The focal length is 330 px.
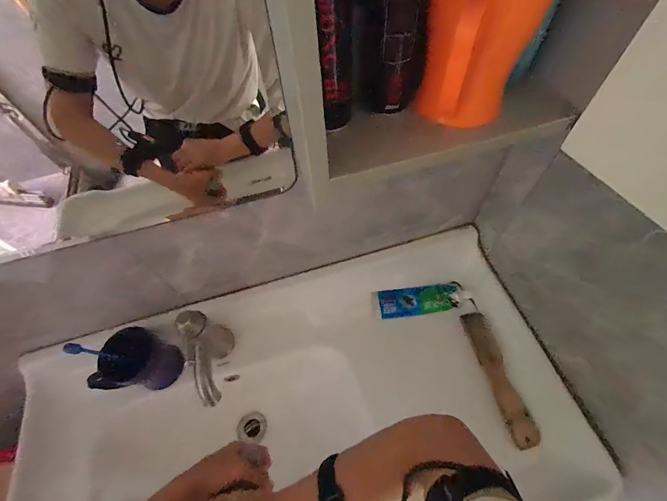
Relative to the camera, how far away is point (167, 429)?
0.63 metres

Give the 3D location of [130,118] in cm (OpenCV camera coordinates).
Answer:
(-46.8, -30.4, 75.4)

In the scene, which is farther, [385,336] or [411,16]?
[385,336]

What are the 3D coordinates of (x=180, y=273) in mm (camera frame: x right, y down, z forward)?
(-255, 38, 545)

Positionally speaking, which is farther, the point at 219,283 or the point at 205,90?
the point at 205,90

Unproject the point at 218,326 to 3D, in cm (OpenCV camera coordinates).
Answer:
(-19.7, 13.0, 55.9)

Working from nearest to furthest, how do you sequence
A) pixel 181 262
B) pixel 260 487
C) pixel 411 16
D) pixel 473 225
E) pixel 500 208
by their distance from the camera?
pixel 411 16 < pixel 260 487 < pixel 181 262 < pixel 500 208 < pixel 473 225

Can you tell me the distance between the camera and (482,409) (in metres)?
0.58

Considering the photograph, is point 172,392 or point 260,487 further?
point 172,392

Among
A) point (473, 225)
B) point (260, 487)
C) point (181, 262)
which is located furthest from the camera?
point (473, 225)

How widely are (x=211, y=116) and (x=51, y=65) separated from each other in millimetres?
281

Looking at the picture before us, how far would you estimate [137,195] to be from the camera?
0.86m

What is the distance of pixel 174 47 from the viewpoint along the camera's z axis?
60.8cm

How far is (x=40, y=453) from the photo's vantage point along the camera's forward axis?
0.58 meters

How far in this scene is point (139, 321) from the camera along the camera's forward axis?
595mm

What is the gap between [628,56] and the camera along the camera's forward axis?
56.6 cm

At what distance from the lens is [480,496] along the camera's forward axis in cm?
24.2

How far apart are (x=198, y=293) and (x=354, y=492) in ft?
1.34

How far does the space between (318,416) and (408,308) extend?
0.900ft

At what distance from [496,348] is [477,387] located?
79 millimetres

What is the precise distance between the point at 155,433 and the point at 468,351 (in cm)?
61.9

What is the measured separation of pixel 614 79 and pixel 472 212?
32.6 cm

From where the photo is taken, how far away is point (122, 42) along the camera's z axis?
0.57 m
